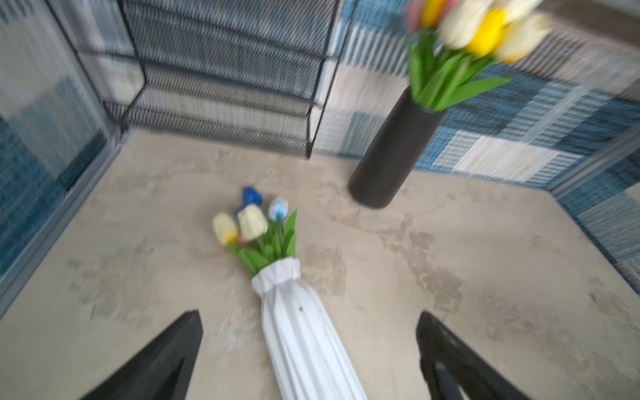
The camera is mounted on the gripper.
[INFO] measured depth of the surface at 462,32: 23.2 cm
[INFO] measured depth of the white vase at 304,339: 24.6 cm
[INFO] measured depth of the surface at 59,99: 37.1 cm
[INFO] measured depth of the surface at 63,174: 39.3 cm
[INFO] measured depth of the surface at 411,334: 34.0 cm
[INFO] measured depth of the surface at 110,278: 30.2 cm
